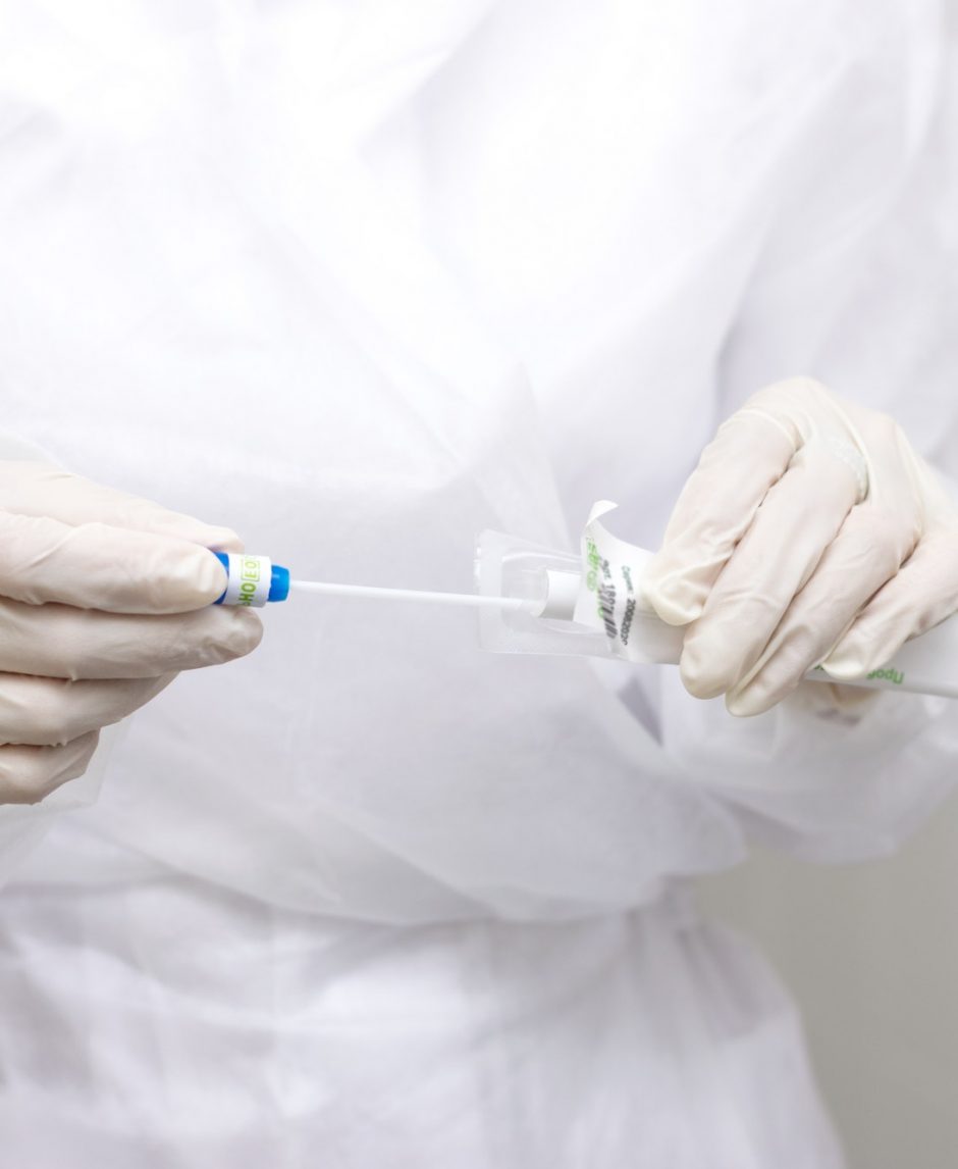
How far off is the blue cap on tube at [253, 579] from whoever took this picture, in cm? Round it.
52 cm

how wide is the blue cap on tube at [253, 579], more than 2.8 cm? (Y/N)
N

